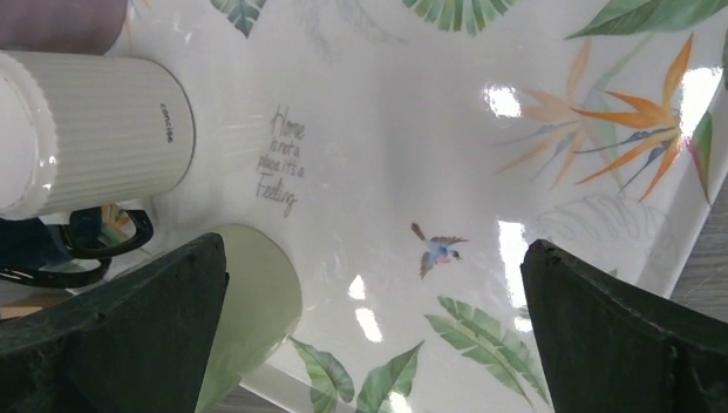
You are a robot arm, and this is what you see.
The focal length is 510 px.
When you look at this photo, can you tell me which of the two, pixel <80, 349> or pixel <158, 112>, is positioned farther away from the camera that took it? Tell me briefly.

Looks like pixel <158, 112>.

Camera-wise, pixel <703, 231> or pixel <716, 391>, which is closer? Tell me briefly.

Pixel <716, 391>, I think.

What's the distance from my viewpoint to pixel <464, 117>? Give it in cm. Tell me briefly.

Roughly 25.6 cm from the viewpoint.

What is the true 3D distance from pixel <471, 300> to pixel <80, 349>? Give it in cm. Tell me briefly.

Around 22.2 cm.

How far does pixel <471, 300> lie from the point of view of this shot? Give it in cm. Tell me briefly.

Maybe 27.5 cm.

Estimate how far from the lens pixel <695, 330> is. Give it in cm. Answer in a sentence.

Pixel <695, 330> sits about 7.9 cm away.

